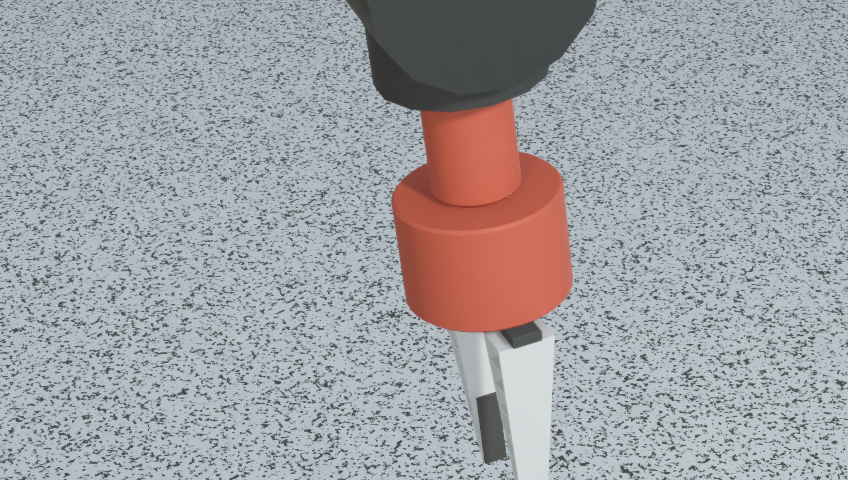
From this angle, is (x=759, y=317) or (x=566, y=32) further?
(x=759, y=317)

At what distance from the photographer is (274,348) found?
2.760 metres

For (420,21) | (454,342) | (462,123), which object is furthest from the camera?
(454,342)

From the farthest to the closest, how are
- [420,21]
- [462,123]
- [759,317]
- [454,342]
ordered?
[759,317] → [454,342] → [462,123] → [420,21]

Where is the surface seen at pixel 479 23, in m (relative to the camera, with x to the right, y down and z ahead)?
(0.024, -0.094, 0.906)

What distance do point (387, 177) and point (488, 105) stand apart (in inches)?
88.36

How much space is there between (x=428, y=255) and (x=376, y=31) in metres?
0.140

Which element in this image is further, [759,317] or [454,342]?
[759,317]

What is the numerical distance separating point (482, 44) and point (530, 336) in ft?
0.525

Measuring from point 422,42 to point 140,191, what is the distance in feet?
7.515

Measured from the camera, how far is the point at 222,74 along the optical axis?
11.552 feet

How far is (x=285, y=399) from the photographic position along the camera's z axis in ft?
8.705

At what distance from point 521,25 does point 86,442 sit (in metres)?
1.755

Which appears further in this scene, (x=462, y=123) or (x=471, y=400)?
(x=471, y=400)

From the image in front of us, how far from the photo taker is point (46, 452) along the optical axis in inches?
100.55

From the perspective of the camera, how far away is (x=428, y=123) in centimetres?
98.1

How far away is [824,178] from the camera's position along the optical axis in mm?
3175

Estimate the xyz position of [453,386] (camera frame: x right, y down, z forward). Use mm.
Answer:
(38, 187, 2677)

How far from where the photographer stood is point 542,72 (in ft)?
3.153

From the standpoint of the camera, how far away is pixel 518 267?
0.989 metres

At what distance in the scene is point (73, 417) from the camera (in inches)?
103.17

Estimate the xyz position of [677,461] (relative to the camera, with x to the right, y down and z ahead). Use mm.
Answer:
(306, 267, 2529)

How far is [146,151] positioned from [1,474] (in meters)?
0.867
